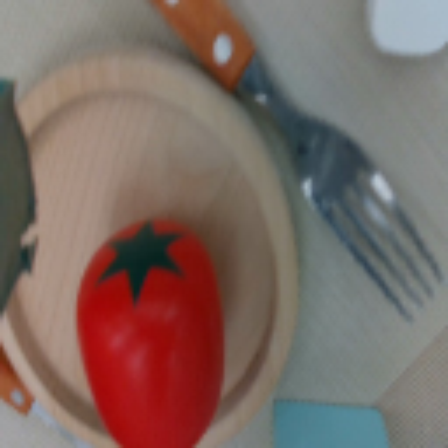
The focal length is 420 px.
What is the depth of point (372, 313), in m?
0.191
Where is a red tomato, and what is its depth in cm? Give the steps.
Pixel: (152, 334)
Edge pixels: (78, 334), (222, 334)
Size in the image = 222 - 78 = 144 px
Physical size ≈ 4.9 cm
Distance from the camera = focal length × physical size / size in the image = 420 × 4.9 / 144 = 14.3 cm
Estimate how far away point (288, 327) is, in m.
0.172
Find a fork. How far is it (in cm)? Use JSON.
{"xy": [334, 176], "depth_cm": 16.8}
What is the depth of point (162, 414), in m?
0.146
